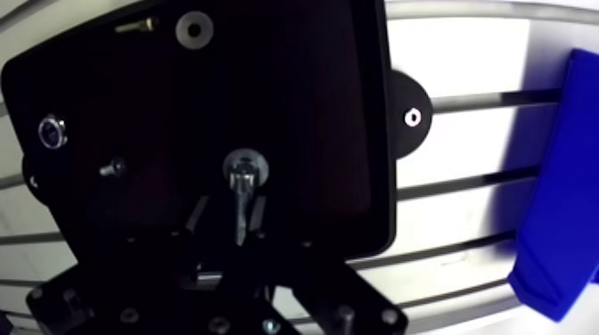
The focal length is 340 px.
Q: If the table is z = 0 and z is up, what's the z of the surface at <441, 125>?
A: Approx. 0.0 centimeters
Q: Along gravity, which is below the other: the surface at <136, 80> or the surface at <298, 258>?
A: The surface at <136, 80>
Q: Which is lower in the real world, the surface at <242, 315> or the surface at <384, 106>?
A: The surface at <384, 106>
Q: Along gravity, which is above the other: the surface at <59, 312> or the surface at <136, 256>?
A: The surface at <59, 312>
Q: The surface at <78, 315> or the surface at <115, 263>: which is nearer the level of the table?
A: The surface at <115, 263>
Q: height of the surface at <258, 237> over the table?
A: Approx. 4.8 centimeters
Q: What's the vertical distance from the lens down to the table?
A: Approx. 15.4 centimeters
